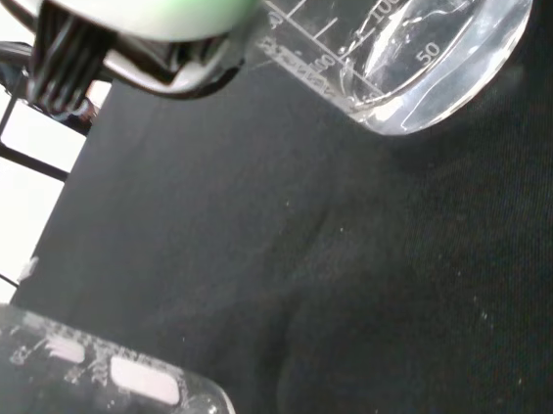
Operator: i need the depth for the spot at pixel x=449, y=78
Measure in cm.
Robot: About 15.9 centimeters
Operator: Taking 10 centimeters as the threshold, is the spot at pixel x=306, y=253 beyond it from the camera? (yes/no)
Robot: Yes
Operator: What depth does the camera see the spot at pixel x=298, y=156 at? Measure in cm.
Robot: About 22.8 centimeters
